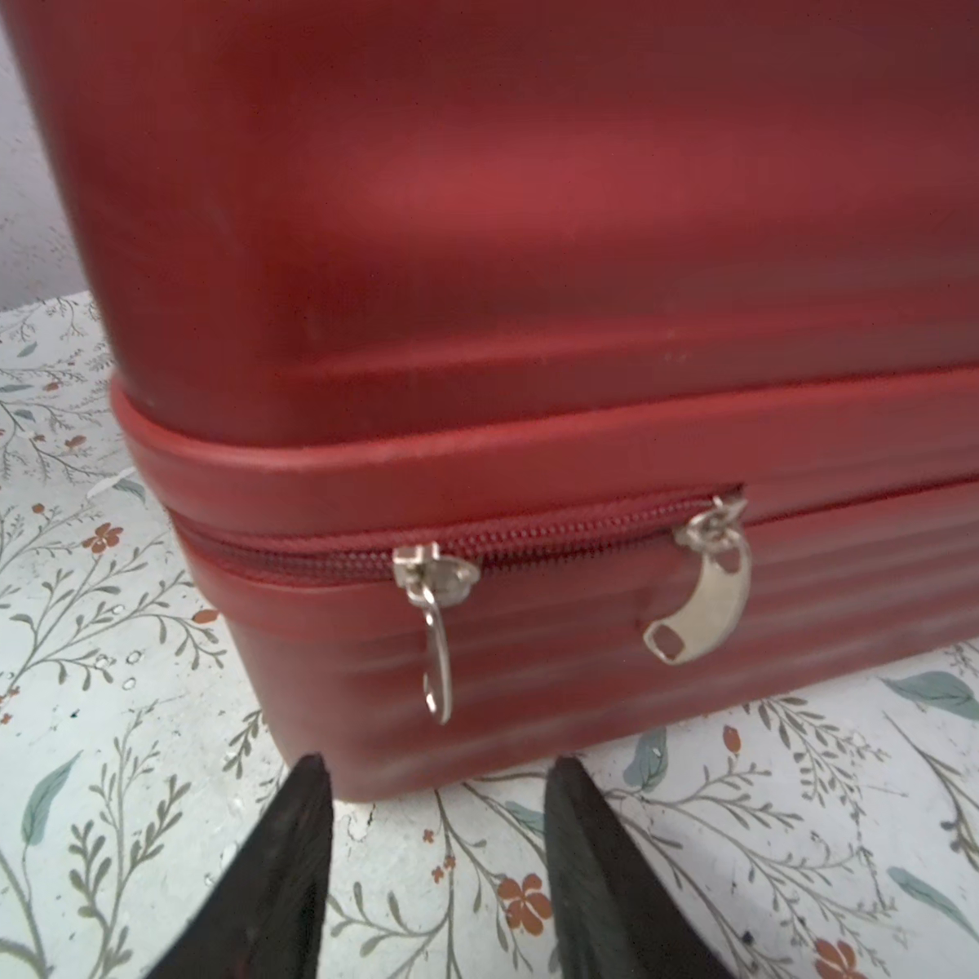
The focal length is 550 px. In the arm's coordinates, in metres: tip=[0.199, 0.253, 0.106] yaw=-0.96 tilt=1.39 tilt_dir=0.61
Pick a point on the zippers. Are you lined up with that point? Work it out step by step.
Zippers: at (519, 542)
Where the gripper would land if it went straight down: (451, 976)
Error right in the picture ≈ 0.015 m
Error up in the picture ≈ 0.025 m
Picture right, in the arm's axes = (cos(yaw), sin(yaw)) = (cos(-0.96), sin(-0.96)) = (0.574, -0.819)
Picture up, in the arm's axes = (-sin(yaw), cos(yaw)) = (0.819, 0.574)
Move = error right * picture right + error up * picture up = 0.015 * (0.574, -0.819) + 0.025 * (0.819, 0.574) = (0.029, 0.002) m
Target = tip + move = (0.199, 0.253) + (0.029, 0.002) = (0.228, 0.255) m
Length of the move = sqrt(0.029^2 + 0.002^2) = 0.029 m
Lined up (within 0.02 m)? 0.029 >= 0.02, so no
